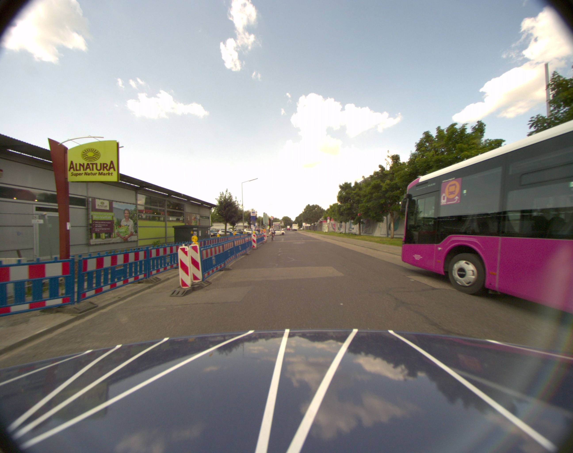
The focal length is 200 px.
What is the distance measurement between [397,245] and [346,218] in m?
16.0

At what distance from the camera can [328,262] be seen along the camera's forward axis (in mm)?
9473

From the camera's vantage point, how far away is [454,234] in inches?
216

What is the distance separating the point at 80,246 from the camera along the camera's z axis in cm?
1109

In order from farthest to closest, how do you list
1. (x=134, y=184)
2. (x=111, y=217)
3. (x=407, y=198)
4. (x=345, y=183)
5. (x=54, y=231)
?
1. (x=345, y=183)
2. (x=134, y=184)
3. (x=111, y=217)
4. (x=54, y=231)
5. (x=407, y=198)

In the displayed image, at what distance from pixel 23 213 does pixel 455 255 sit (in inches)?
637

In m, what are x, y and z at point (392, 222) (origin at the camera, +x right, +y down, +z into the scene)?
(11.77, -0.74, 22.51)

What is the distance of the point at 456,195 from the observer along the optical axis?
5047 mm

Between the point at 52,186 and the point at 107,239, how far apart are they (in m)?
3.98

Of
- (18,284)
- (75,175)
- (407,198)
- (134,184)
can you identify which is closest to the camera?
(18,284)

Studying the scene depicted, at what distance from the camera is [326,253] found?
491 inches

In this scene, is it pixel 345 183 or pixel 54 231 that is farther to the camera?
pixel 345 183

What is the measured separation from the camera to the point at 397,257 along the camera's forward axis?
39.2ft

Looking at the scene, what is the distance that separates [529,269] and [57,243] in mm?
16882

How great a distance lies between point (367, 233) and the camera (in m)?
33.3

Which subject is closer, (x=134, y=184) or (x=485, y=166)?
(x=485, y=166)

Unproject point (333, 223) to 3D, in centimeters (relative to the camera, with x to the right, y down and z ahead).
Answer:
(1339, -155, 5841)

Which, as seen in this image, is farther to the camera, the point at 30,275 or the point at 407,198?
the point at 407,198

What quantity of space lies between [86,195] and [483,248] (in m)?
17.3

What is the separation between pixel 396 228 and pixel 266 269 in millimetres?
21791

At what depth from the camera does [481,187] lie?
17.4 ft

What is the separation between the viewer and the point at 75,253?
1083 centimetres

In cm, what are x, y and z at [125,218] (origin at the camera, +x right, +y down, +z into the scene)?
(-1135, -71, 1408)
